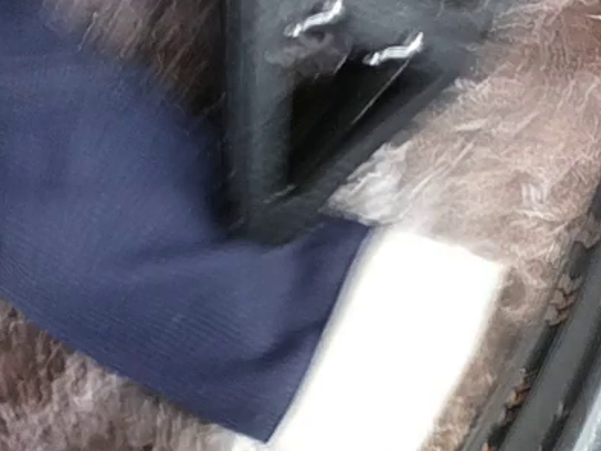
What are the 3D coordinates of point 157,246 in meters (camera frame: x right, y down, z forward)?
(-0.042, 0.006, 0.150)

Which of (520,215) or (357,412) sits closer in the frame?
(357,412)

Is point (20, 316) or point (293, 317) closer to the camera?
point (20, 316)

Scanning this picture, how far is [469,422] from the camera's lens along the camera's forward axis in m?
0.19

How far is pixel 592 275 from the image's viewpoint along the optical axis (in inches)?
8.64

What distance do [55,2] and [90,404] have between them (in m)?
0.14

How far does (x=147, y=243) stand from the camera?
14.9cm

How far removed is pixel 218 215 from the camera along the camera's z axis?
158 mm

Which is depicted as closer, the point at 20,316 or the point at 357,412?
the point at 20,316

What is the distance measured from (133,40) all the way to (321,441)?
0.497ft

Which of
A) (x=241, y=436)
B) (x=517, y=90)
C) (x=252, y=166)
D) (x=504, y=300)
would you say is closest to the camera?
(x=252, y=166)

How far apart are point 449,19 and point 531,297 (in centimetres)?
13.8

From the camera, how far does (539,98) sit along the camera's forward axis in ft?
0.74

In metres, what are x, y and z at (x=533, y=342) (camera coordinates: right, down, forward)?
(0.097, 0.050, 0.202)

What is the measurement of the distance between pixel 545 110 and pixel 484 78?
3.8 cm

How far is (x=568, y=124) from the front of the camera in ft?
0.75

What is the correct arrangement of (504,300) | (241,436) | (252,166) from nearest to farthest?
1. (252,166)
2. (241,436)
3. (504,300)

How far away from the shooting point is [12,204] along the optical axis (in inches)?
5.31

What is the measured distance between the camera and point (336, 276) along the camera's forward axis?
174 millimetres

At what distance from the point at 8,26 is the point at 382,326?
162mm

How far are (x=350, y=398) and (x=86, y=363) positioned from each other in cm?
8.8

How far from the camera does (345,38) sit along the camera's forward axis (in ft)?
0.39

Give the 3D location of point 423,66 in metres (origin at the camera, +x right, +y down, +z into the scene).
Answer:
(0.030, -0.039, 0.121)
